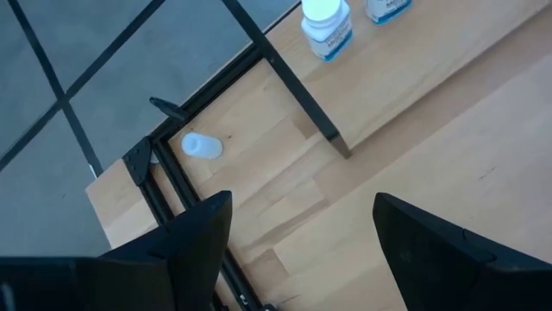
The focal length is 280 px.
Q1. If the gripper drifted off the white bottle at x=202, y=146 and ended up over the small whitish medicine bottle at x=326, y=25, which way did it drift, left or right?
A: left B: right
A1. B

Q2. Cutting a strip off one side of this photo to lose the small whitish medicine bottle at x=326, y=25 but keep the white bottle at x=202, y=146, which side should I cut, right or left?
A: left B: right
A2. B

